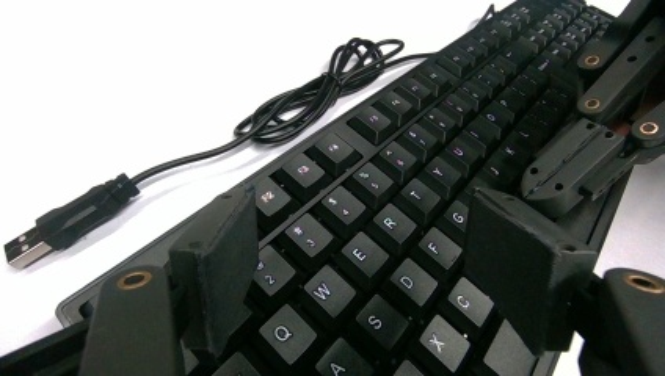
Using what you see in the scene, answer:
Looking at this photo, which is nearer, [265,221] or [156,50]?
[265,221]

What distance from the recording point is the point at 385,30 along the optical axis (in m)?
0.259

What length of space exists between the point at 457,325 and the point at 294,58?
0.180 m

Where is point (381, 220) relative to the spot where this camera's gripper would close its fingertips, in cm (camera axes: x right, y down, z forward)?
(0.9, 0.6, 1.9)

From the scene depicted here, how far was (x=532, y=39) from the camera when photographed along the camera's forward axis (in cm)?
24.3

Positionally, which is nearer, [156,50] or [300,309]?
[300,309]

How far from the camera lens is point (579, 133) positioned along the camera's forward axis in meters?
0.136

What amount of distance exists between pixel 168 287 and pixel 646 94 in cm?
19.2

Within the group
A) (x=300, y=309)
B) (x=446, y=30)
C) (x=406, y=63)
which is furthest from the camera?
(x=446, y=30)

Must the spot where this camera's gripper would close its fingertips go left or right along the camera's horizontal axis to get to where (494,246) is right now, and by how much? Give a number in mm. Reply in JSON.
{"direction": "right", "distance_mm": 27}

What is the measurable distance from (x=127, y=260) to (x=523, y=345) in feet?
0.423

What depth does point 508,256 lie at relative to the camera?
0.240 ft

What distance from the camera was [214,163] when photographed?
16.1cm

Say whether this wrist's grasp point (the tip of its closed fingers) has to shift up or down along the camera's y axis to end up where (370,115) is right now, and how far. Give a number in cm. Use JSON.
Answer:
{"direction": "up", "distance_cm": 4.2}

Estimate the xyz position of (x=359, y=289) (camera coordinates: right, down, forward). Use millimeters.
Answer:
(10, 35, 117)

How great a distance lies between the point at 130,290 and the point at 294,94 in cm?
14.2

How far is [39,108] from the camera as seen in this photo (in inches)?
6.44

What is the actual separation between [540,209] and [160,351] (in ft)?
0.470

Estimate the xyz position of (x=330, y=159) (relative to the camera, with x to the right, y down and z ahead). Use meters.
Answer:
(0.000, -0.012, 0.144)

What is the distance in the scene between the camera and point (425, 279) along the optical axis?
12.1cm

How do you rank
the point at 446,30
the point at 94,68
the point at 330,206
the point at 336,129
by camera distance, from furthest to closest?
the point at 446,30 → the point at 94,68 → the point at 336,129 → the point at 330,206

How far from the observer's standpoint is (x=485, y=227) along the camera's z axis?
80 millimetres

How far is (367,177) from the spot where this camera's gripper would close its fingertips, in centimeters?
3.2

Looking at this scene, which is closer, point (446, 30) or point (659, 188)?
point (659, 188)

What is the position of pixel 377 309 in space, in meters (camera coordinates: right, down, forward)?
(0.015, 0.040, 0.112)

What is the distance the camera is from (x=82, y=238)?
0.130m

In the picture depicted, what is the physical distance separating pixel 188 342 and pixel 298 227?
5.9 centimetres
